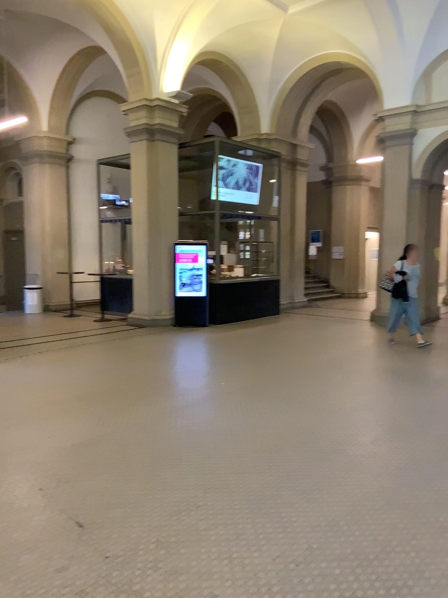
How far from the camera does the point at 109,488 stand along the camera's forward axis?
3.35m

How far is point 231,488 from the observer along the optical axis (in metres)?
3.36

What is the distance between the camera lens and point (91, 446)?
4.03 meters

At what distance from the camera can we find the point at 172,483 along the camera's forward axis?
11.2ft

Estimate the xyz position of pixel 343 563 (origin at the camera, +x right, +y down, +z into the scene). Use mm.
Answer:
(622, 1401, 2572)

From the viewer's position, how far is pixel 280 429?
4.43 m

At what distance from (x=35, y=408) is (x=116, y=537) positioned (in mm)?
2463

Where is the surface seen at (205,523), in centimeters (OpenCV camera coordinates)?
(-10, 136, 294)

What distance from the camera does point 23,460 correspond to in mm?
3762

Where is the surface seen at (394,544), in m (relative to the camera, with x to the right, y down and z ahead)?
(0.94, 1.38, 2.72)

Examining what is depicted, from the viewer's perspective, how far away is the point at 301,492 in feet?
10.8

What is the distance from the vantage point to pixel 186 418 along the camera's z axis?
15.4 ft

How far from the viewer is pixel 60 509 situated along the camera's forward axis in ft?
10.1

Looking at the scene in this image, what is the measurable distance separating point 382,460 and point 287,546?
1399 millimetres
